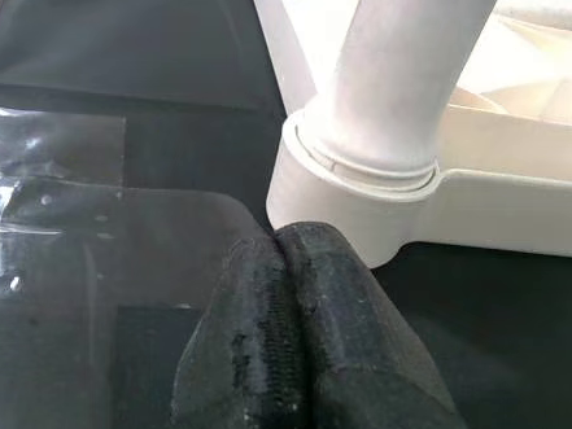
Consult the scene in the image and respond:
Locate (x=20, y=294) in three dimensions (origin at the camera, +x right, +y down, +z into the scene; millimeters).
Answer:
(-83, 25, 156)

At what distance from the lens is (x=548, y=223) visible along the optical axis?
0.22m

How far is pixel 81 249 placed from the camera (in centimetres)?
17.5

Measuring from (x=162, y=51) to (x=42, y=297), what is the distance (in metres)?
0.19

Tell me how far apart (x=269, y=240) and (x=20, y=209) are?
0.439 feet

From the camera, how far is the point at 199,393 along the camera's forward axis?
63mm

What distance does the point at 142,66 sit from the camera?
28.4 cm

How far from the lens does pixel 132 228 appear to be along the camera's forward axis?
18.9cm

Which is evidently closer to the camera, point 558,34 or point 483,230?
point 483,230

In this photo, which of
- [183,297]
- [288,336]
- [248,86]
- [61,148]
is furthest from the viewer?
[248,86]

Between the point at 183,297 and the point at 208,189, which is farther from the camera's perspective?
the point at 208,189

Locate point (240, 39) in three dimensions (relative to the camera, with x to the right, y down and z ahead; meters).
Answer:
(-0.030, -0.117, 0.338)

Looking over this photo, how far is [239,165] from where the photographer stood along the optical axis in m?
0.24

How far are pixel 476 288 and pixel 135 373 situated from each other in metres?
0.14

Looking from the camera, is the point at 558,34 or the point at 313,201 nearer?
the point at 313,201

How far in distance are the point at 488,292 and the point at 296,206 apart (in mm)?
85

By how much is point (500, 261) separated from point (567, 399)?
0.06m

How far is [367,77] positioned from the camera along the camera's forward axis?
0.539ft

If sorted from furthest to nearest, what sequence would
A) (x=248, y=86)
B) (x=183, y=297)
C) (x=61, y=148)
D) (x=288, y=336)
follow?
1. (x=248, y=86)
2. (x=61, y=148)
3. (x=183, y=297)
4. (x=288, y=336)

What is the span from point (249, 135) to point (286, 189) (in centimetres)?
7.2

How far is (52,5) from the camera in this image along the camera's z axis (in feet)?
1.03

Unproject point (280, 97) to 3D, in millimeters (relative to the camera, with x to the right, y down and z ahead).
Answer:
(-3, -67, 293)

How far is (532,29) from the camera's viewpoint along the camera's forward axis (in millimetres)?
370
